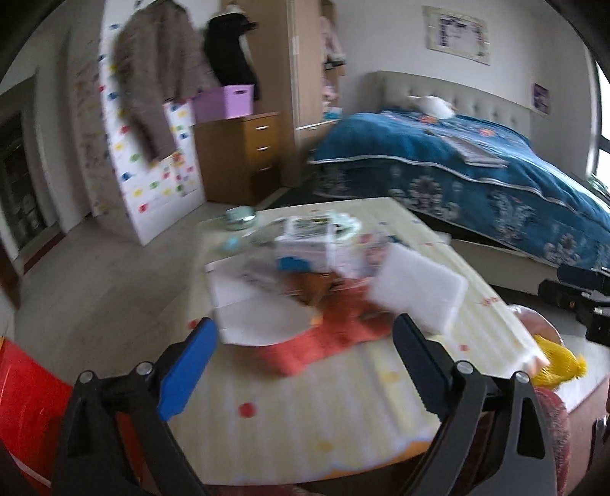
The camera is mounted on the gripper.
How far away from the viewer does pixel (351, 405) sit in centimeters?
17.4 centimeters
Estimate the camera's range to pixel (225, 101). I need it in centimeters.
111.0 centimeters
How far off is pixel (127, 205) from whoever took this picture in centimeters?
102.4 centimeters
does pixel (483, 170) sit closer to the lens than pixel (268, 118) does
Yes
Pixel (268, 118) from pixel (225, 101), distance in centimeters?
32.3 centimeters
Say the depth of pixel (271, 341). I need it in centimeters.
18.5 centimeters
